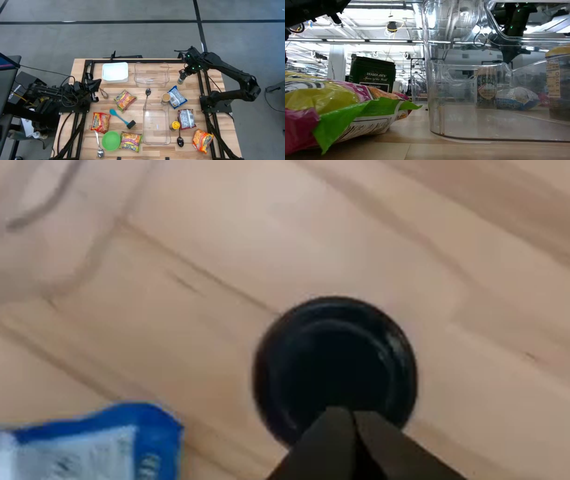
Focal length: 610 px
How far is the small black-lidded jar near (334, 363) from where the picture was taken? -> approx. 0.158 m
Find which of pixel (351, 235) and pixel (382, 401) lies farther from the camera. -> pixel (351, 235)
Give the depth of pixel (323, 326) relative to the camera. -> approx. 0.159 m
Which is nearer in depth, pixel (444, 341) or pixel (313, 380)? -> pixel (313, 380)
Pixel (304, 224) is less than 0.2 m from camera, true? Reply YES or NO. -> NO
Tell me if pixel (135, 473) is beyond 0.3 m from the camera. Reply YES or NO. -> NO
